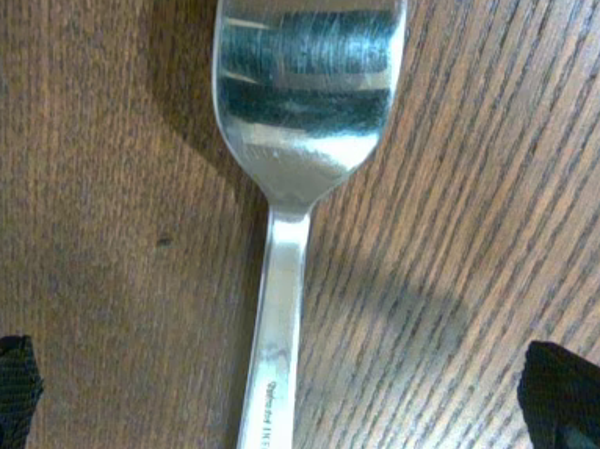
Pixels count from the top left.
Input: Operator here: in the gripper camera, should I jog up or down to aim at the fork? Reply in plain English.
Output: Should be up.
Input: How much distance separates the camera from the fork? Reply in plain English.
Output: The camera is 8 cm from the fork.
